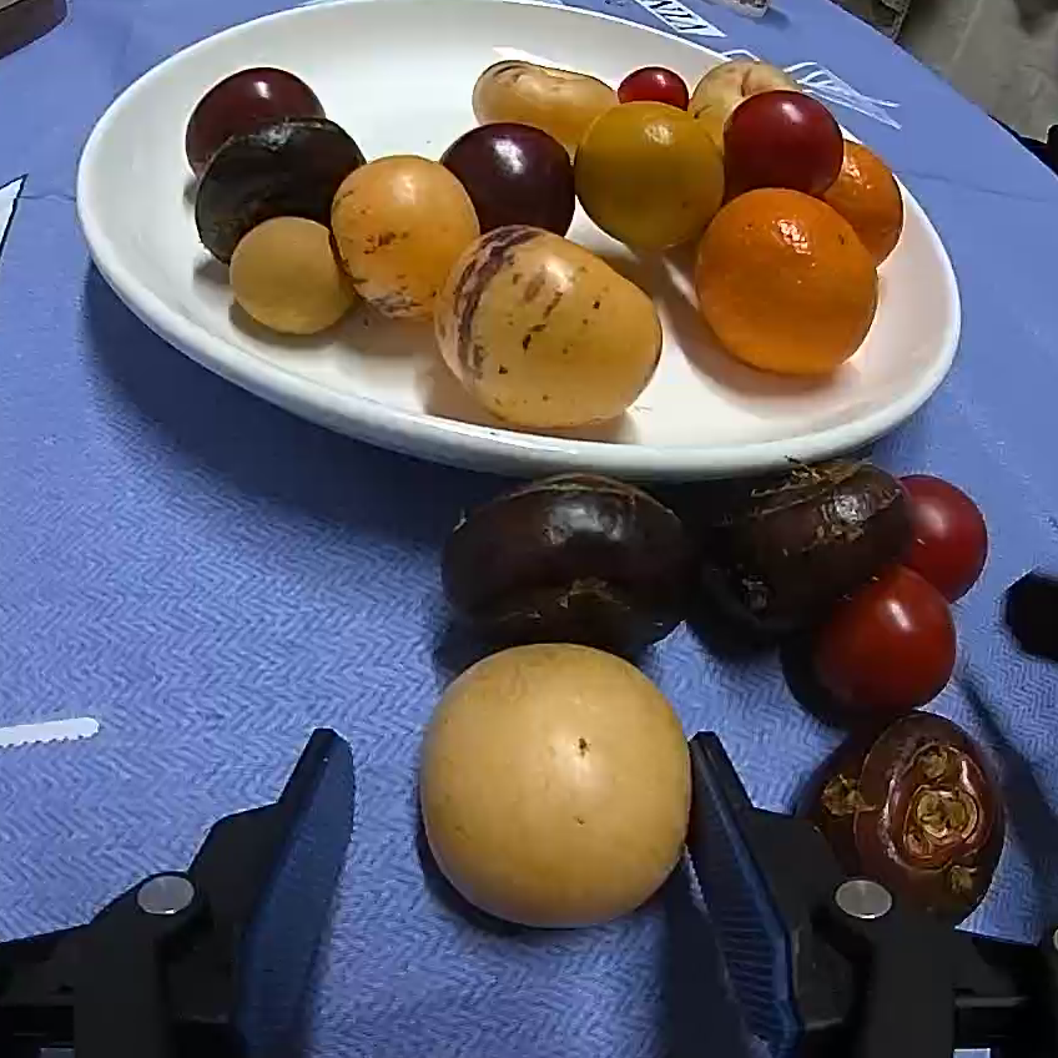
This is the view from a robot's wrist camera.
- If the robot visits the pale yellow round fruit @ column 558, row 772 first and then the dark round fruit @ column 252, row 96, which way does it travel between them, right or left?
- left
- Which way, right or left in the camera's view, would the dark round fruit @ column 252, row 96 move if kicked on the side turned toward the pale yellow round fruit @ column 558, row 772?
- left
